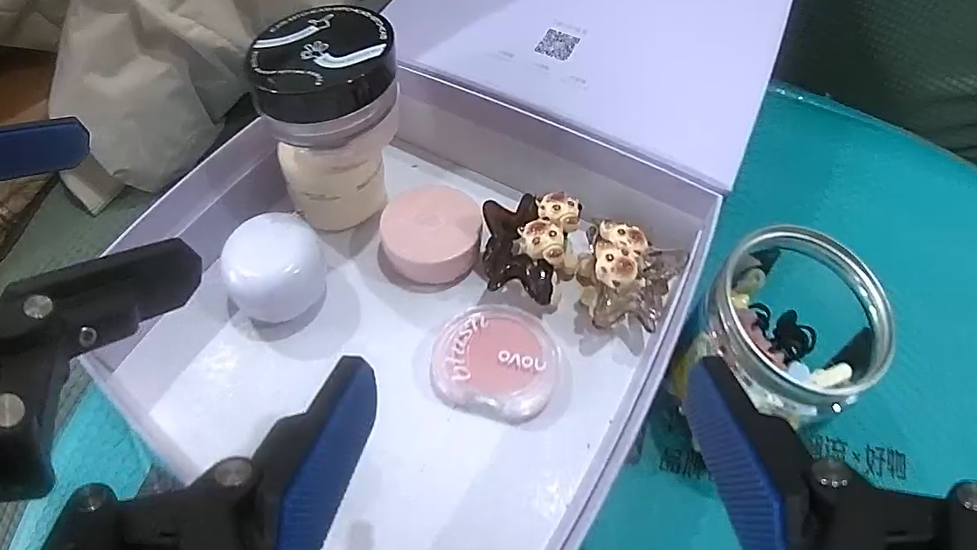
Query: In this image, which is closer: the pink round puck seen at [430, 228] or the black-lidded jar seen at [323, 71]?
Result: The black-lidded jar
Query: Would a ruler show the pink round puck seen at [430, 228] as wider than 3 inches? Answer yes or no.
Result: No
